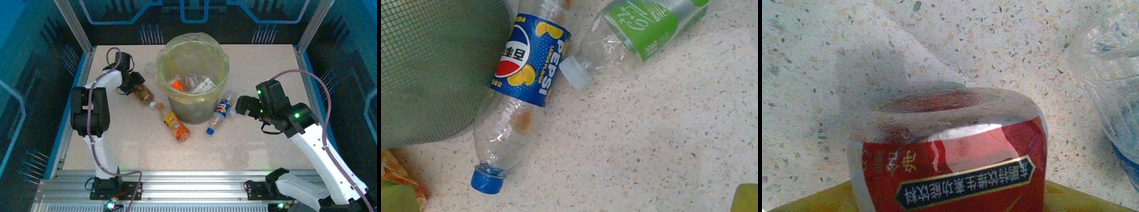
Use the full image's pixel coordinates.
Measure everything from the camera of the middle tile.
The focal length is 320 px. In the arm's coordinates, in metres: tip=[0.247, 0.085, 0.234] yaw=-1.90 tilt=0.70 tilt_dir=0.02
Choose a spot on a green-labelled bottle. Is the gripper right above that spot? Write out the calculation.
Green-labelled bottle: pixel (657, 15)
Where the gripper would land: (637, 161)
Offset right in the picture ≈ 0.026 m
Offset up in the picture ≈ 0.121 m
Picture right, in the arm's axes = (cos(yaw), sin(yaw)) = (cos(-1.90), sin(-1.90)) = (-0.323, -0.946)
Picture up, in the arm's axes = (-sin(yaw), cos(yaw)) = (0.946, -0.323)
Move = offset right × picture right + offset up × picture up = 0.026 × (-0.323, -0.946) + 0.121 × (0.946, -0.323) = (0.106, -0.064) m
New position = tip + move = (0.247, 0.085) + (0.106, -0.064) = (0.353, 0.021) m
Length of the move = √(0.106² + (-0.064)²) = 0.124 m
Lined up (within 0.02 m)? 0.124 ≥ 0.02, so no
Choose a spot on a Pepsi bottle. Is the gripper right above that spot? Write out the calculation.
Pepsi bottle: pixel (527, 72)
Where the gripper would land: (637, 161)
Offset right in the picture ≈ -0.089 m
Offset up in the picture ≈ 0.081 m
Picture right, in the arm's axes = (cos(yaw), sin(yaw)) = (cos(-1.90), sin(-1.90)) = (-0.323, -0.946)
Picture up, in the arm's axes = (-sin(yaw), cos(yaw)) = (0.946, -0.323)
Move = offset right × picture right + offset up × picture up = -0.089 × (-0.323, -0.946) + 0.081 × (0.946, -0.323) = (0.105, 0.058) m
New position = tip + move = (0.247, 0.085) + (0.105, 0.058) = (0.352, 0.143) m
Length of the move = √(0.105² + 0.058²) = 0.120 m
Lined up (within 0.02 m)? 0.120 ≥ 0.02, so no
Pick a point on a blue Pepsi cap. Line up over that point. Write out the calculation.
Blue Pepsi cap: pixel (487, 179)
Where the gripper would land: (637, 161)
Offset right in the picture ≈ -0.136 m
Offset up in the picture ≈ -0.016 m
Picture right, in the arm's axes = (cos(yaw), sin(yaw)) = (cos(-1.90), sin(-1.90)) = (-0.323, -0.946)
Picture up, in the arm's axes = (-sin(yaw), cos(yaw)) = (0.946, -0.323)
Move = offset right × picture right + offset up × picture up = -0.136 × (-0.323, -0.946) + (-0.016) × (0.946, -0.323) = (0.029, 0.134) m
New position = tip + move = (0.247, 0.085) + (0.029, 0.134) = (0.276, 0.219) m
Length of the move = √(0.029² + 0.134²) = 0.137 m
Lined up already (within 0.02 m)? 0.137 ≥ 0.02, so no
